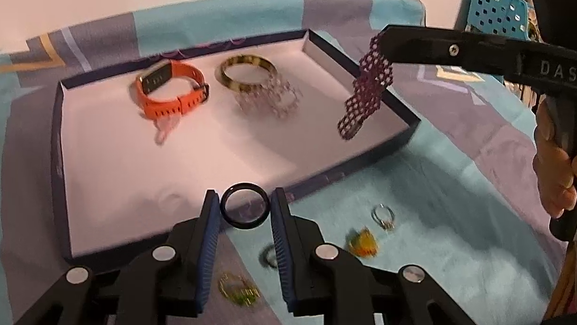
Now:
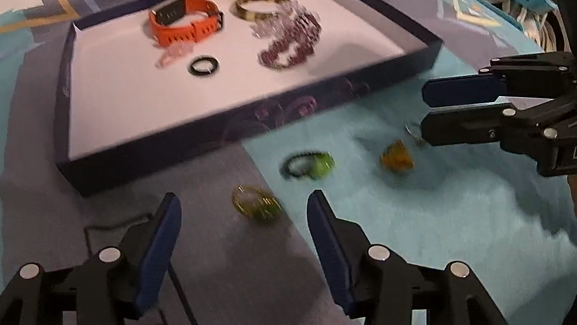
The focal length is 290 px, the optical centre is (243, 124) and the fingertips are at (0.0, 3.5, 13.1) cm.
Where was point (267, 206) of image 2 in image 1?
[249, 296]
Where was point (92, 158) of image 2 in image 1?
[93, 254]
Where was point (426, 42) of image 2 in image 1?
[405, 120]
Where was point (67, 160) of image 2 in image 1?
[70, 256]
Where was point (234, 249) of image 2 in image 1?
out of view
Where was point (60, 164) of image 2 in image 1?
[64, 257]
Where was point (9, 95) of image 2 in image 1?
[0, 147]
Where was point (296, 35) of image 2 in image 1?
[278, 113]
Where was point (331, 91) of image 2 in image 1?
[307, 186]
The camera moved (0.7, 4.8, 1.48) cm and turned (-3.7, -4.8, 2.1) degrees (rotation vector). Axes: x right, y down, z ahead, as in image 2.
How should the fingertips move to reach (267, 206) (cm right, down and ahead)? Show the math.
Same point in image 1: (249, 296)
Lens distortion: too large to triangulate
Estimated depth ~ 13.4 cm
Right of the camera = (x - centre x) * depth / focal length = (267 - 243) * 13.4 / 290 = 1.1 cm
Down from the camera = (y - centre y) * depth / focal length = (206 - 124) * 13.4 / 290 = 3.8 cm
Offset = (right, down, depth) - fingertips = (1.1, 3.8, 13.4) - (0.0, 3.5, 13.1) = (1.1, 0.3, 0.3) cm
Between the fingers? yes
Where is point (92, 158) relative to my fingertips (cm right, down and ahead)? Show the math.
Same point in image 1: (93, 254)
Lens distortion: too large to triangulate
Estimated depth ~ 12.7 cm
Right of the camera ~ -7.4 cm
Down from the camera ~ 1.6 cm
Offset = (right, down, depth) - fingertips = (-7.4, 1.6, 12.7) - (0.0, 3.5, 13.1) = (-7.4, -1.9, -0.4) cm
Between the fingers? no
